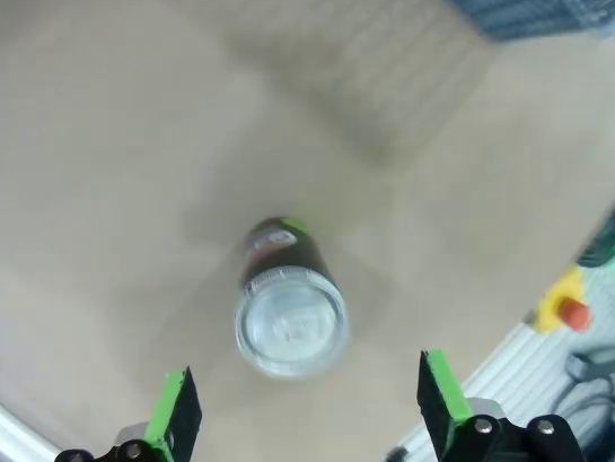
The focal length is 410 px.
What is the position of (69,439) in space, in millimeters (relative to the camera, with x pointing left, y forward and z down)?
(258, 348, 223)

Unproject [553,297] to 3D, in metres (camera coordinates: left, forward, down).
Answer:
(-0.320, 0.460, 0.081)

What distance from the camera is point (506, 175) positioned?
0.331 meters

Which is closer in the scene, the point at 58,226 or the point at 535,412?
the point at 58,226

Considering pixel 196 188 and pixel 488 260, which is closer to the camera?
pixel 196 188

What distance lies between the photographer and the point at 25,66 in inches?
10.50

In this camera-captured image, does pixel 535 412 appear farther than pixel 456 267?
Yes

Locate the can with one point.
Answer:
(289, 316)

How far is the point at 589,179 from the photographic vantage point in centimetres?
34.0

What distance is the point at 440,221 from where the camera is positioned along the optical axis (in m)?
0.335

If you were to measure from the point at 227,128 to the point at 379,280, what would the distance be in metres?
0.177

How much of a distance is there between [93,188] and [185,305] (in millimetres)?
125

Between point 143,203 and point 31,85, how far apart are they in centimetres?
14.7

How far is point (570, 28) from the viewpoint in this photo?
19.3cm

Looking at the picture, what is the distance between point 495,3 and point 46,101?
0.353 meters

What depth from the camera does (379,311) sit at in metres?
0.349

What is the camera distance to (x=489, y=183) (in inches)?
13.04

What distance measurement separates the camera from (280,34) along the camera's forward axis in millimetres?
287
